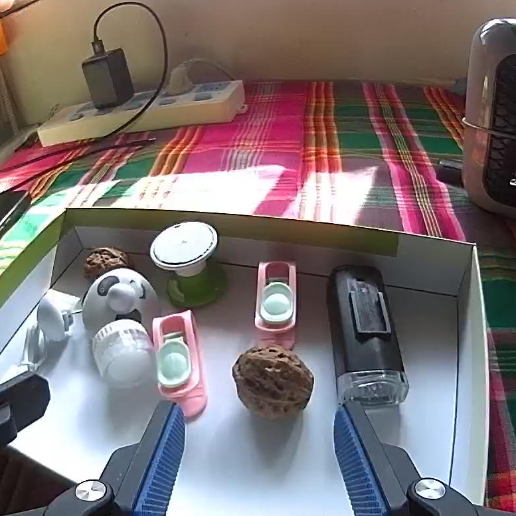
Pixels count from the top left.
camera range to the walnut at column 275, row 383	15 cm
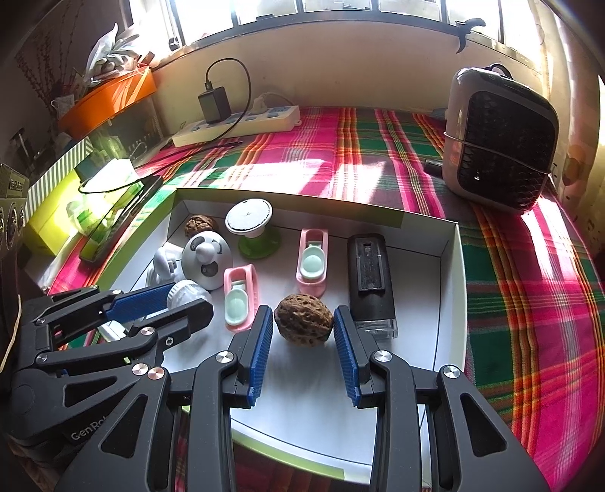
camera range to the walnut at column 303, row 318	11 cm
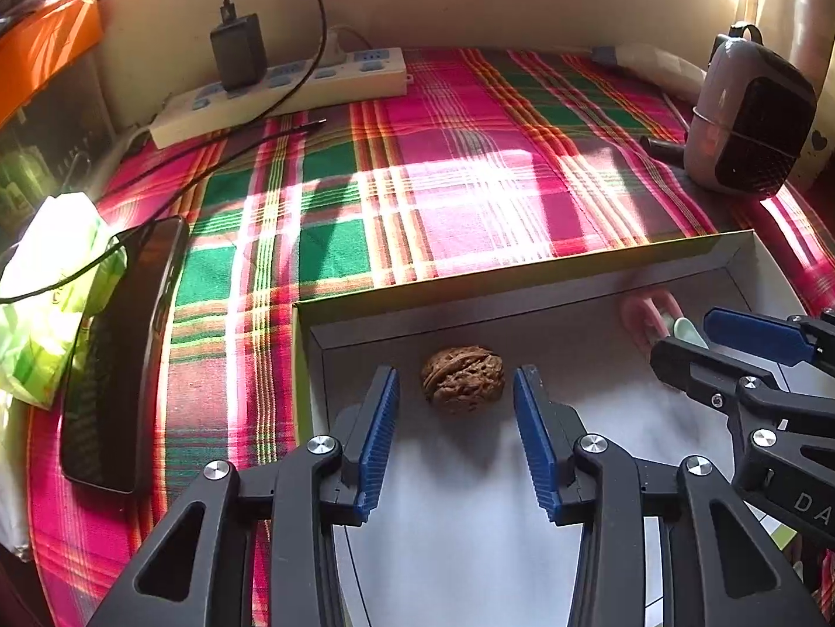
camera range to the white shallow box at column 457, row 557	10 cm
